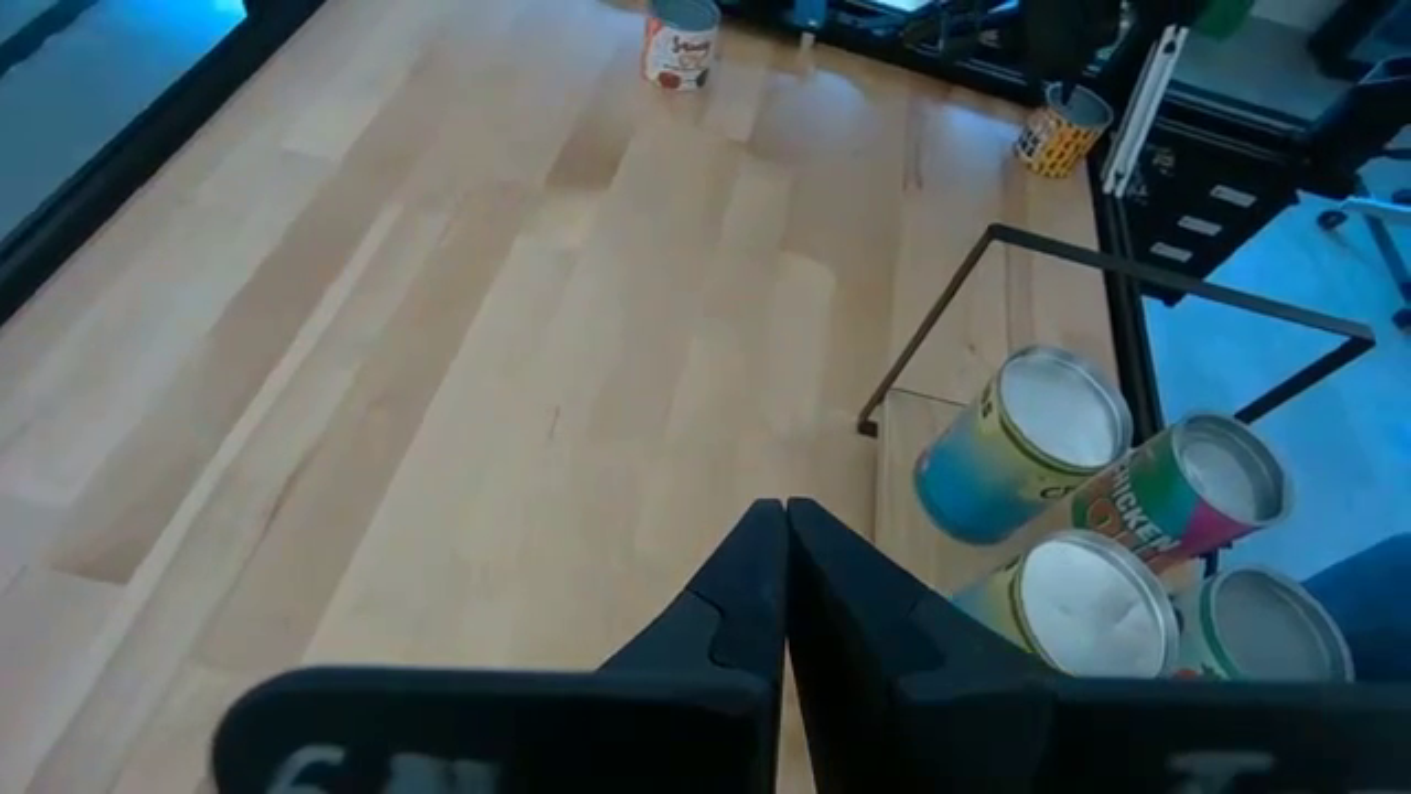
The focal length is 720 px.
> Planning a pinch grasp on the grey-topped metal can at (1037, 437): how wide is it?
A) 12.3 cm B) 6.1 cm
B
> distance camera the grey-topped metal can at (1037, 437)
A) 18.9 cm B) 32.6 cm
B
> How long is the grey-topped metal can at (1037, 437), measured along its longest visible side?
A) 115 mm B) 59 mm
A
